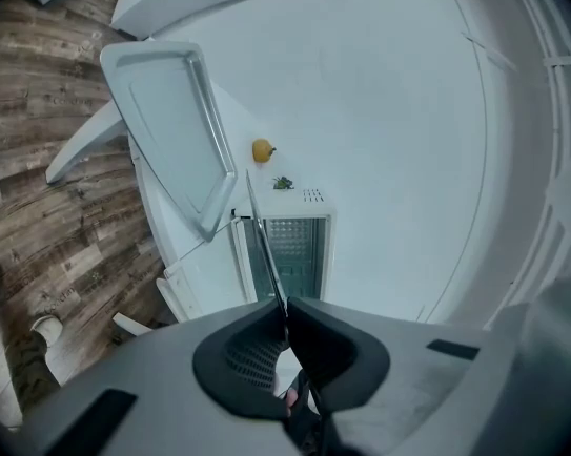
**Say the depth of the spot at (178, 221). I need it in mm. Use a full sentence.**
The camera is separated from the spot at (178, 221) by 215 mm.

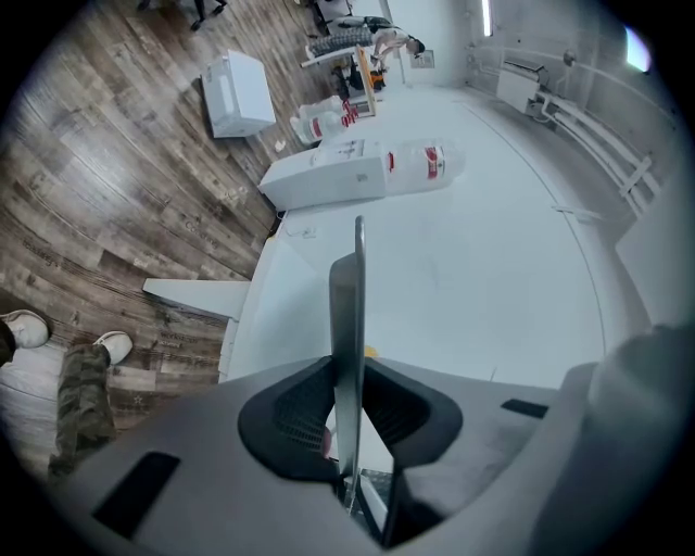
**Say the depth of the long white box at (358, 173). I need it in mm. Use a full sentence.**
The camera is separated from the long white box at (358, 173) by 827 mm.

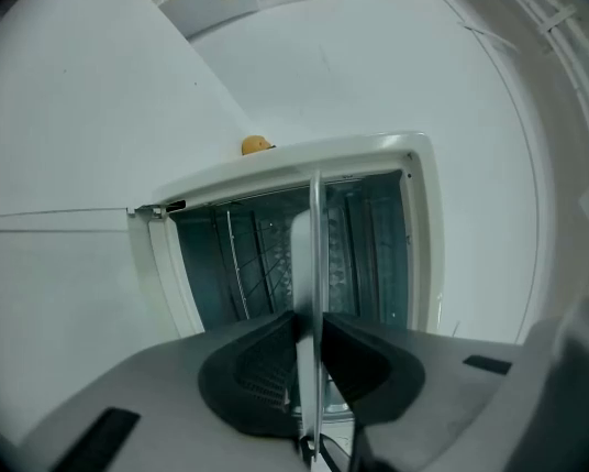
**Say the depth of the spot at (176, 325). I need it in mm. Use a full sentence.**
The camera is separated from the spot at (176, 325) by 133 mm.

